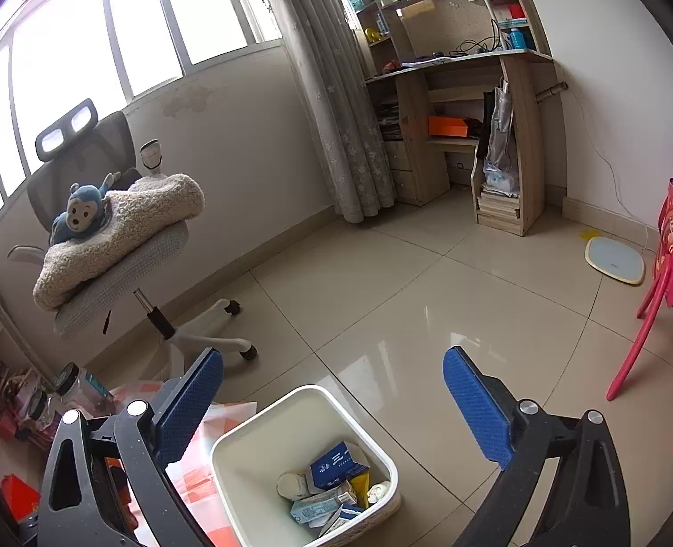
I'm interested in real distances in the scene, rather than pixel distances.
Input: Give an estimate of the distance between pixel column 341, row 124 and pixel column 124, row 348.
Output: 1615 mm
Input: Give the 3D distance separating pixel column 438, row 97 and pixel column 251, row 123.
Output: 962 mm
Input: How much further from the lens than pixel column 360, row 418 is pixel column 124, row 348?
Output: 547 mm
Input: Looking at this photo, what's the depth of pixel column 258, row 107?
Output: 1155 mm
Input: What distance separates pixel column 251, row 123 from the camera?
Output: 1174 mm
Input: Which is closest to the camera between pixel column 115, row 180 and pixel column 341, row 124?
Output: pixel column 115, row 180
